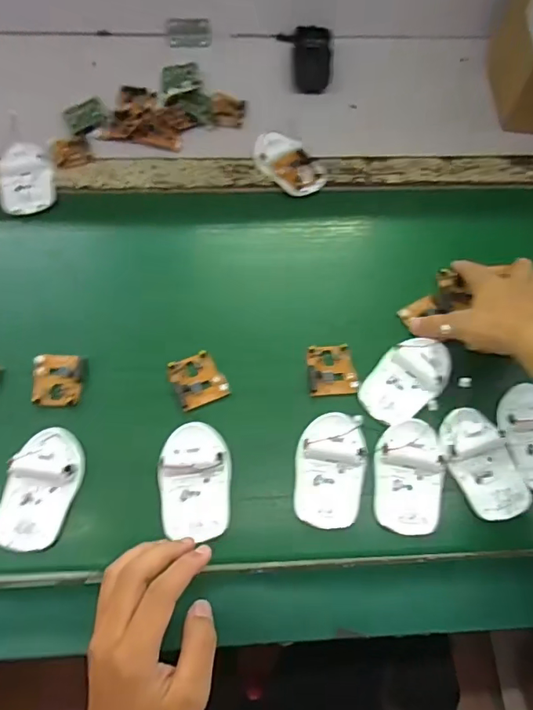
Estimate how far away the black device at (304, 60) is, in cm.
66.9
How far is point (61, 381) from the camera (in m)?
0.465
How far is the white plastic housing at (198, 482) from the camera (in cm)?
42.7
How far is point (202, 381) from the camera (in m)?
0.468
